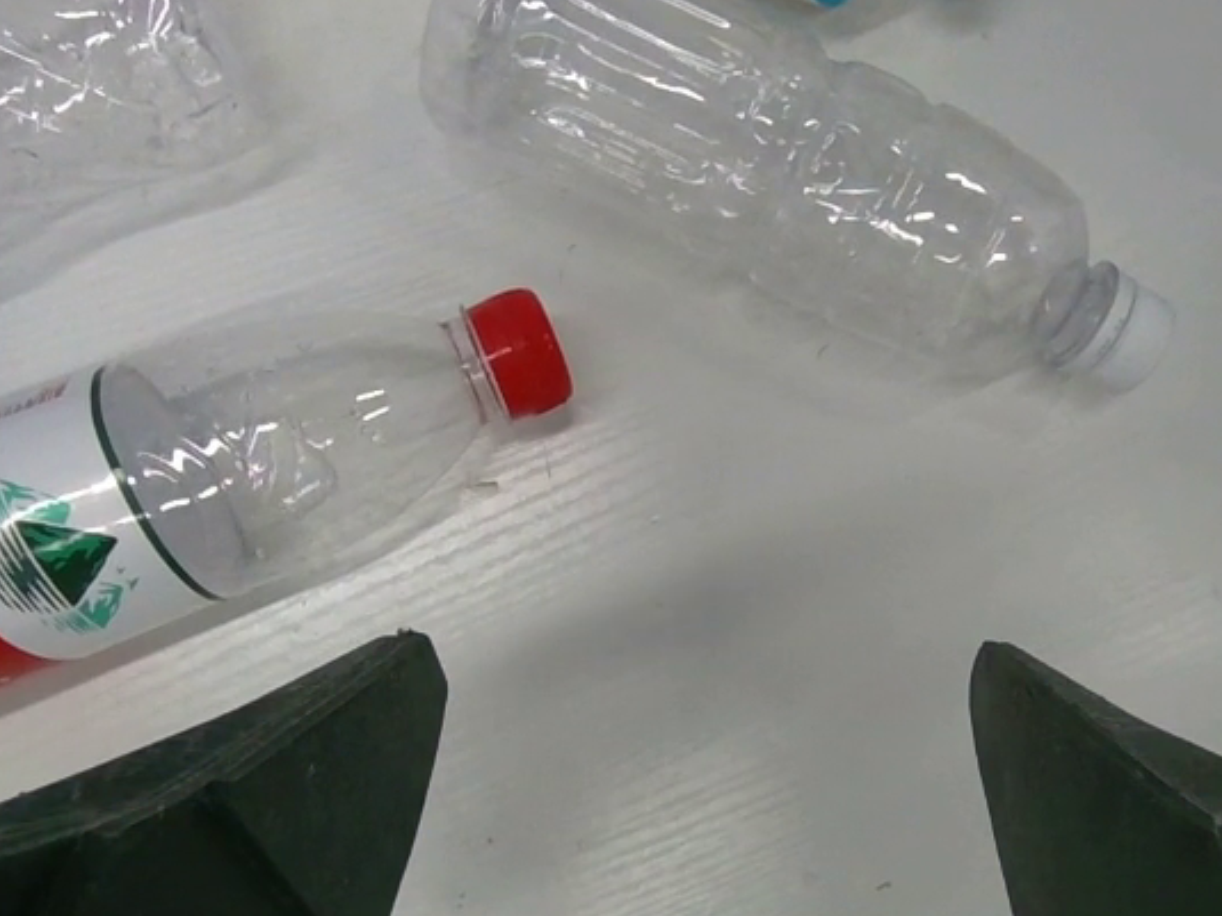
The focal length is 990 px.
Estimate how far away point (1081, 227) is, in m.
0.263
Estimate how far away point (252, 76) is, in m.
0.278
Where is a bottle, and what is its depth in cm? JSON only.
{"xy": [231, 462], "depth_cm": 23.3}
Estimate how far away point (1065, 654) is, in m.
0.314
